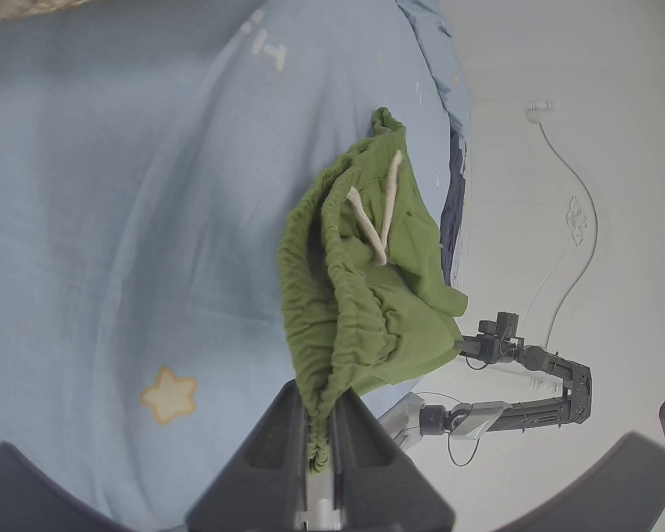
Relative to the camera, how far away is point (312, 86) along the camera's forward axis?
0.532ft

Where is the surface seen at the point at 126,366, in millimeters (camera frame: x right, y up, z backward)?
(-102, -51, -82)

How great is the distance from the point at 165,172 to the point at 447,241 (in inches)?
28.00

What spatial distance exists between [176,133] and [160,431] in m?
0.170

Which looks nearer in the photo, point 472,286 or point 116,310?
point 116,310

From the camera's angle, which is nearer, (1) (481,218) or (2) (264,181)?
(2) (264,181)

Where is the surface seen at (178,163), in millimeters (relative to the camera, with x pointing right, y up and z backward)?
(-78, 53, -95)

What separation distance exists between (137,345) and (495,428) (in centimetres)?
70.7

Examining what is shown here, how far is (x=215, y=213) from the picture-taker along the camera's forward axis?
0.117 metres

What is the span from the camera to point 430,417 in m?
0.506

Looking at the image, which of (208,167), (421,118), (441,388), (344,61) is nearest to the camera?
(208,167)

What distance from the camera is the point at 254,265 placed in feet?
0.472

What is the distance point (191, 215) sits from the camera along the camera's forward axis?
0.106 meters

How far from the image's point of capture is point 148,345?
3.64 inches

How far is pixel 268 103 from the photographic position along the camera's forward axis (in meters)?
0.132

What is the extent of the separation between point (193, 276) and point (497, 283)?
110.4 cm

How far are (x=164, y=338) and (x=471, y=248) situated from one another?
114.3 cm

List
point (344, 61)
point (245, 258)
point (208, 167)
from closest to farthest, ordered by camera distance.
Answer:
point (208, 167) < point (245, 258) < point (344, 61)

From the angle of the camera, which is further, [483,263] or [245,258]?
[483,263]

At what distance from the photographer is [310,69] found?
0.514 feet

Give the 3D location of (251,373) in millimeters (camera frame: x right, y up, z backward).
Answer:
(-58, -78, -149)

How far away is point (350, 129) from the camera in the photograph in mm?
213

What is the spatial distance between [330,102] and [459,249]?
0.980 m
